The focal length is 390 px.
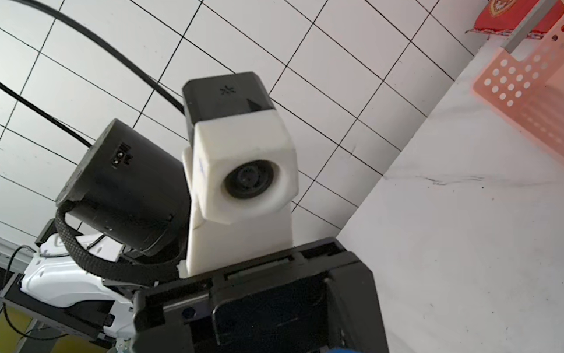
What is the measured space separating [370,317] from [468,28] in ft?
2.304

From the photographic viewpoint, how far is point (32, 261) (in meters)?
0.432

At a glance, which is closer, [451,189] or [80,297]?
[80,297]

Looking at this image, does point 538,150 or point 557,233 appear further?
point 538,150

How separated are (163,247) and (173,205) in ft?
0.087

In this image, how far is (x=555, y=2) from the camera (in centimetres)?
45.5

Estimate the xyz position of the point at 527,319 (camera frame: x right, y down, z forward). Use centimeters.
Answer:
(25.6, 13.8, 39.1)

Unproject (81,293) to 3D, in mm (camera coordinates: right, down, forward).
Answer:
(-209, 114, 432)

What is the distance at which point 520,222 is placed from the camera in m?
0.449

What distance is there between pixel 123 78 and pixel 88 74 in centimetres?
5.4

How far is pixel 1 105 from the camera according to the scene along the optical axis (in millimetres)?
676

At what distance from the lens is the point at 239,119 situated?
0.133 metres

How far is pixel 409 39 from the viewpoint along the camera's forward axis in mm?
698

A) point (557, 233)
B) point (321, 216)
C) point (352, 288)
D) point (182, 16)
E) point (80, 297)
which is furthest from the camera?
point (321, 216)

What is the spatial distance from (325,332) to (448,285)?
0.386 meters

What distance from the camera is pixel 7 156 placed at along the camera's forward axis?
0.709 metres

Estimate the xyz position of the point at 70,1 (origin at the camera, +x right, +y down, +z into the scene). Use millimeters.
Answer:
(-324, -253, 626)

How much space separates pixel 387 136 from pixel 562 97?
336 mm

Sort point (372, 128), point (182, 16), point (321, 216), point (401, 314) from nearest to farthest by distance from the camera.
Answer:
point (401, 314)
point (182, 16)
point (372, 128)
point (321, 216)

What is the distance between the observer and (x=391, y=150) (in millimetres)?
779

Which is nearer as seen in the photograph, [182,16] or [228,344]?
[228,344]

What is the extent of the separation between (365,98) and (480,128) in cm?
22.2

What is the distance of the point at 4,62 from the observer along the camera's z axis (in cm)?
65.0
